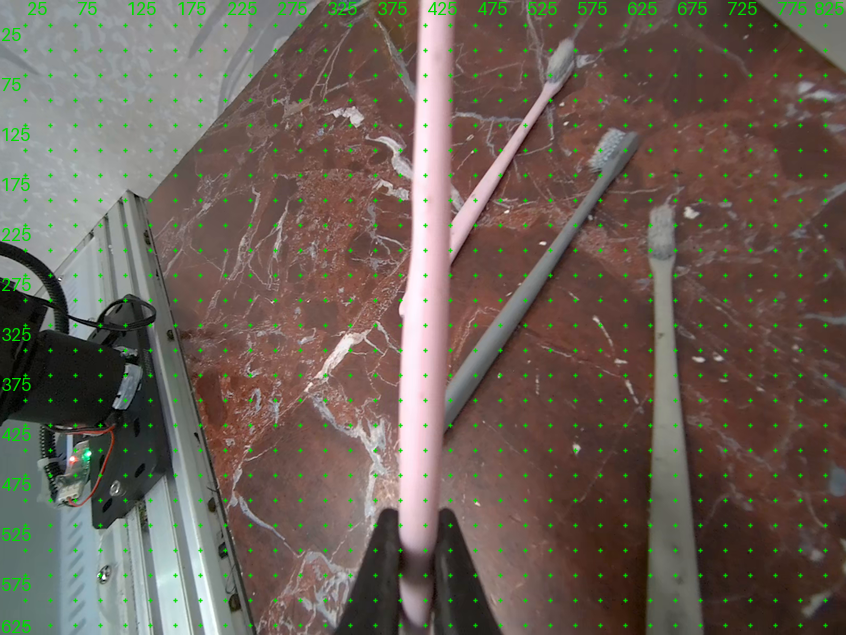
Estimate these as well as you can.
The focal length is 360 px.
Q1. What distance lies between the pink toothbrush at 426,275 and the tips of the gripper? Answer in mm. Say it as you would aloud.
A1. Sixty-three millimetres

